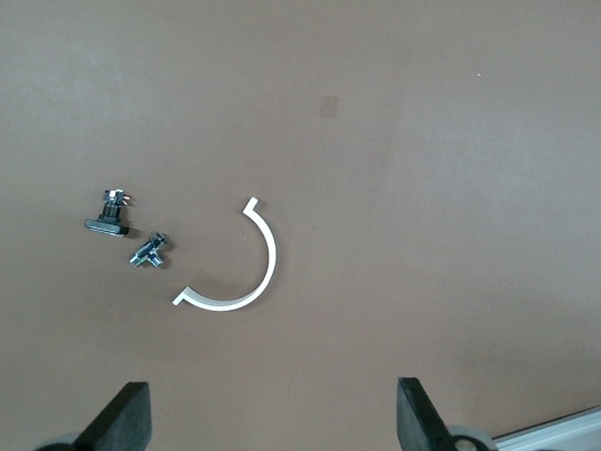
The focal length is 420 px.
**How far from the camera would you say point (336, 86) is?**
It's 59.0 cm away.

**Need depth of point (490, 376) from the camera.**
Around 62.9 cm.

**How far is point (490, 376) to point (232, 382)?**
Around 39.4 cm, point to point.

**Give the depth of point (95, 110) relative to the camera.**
Maybe 59.9 cm.

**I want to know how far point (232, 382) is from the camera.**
Close to 63.8 cm.

